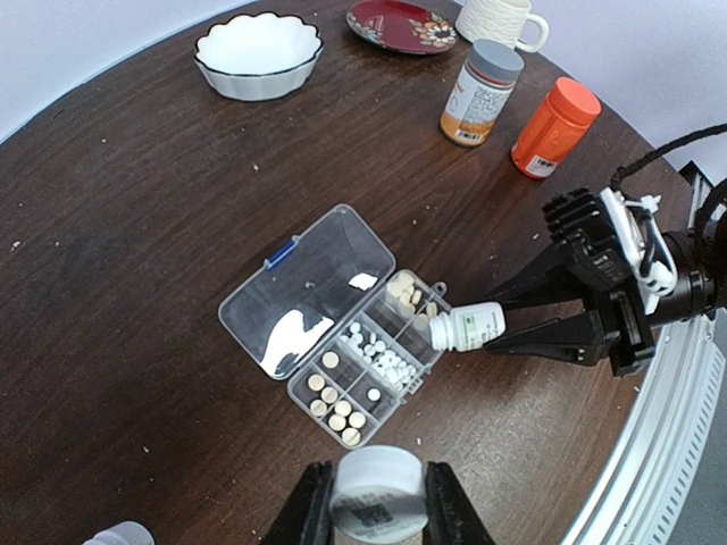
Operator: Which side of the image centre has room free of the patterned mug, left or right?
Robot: left
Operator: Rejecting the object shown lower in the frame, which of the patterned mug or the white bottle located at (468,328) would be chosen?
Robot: the patterned mug
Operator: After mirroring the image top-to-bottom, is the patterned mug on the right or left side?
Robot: right
